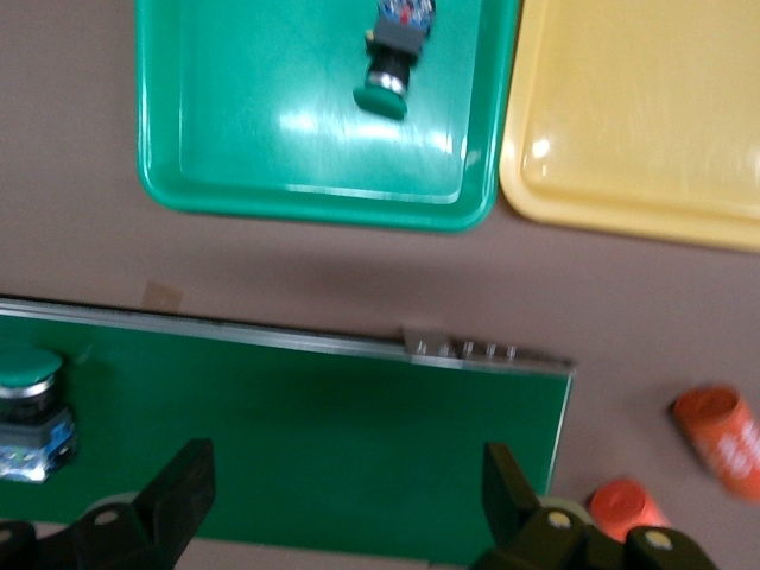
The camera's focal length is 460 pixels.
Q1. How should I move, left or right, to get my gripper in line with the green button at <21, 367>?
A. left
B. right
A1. A. left

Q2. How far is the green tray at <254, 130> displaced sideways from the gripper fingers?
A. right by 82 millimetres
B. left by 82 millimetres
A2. B. left by 82 millimetres

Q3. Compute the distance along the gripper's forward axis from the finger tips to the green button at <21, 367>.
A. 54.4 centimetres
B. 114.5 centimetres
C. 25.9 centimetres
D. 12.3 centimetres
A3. D. 12.3 centimetres

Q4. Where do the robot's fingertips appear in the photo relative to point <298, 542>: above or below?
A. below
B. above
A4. B. above

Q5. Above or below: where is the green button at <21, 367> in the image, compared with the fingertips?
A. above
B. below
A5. A. above

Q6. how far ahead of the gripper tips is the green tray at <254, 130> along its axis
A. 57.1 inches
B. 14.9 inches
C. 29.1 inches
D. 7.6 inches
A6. D. 7.6 inches

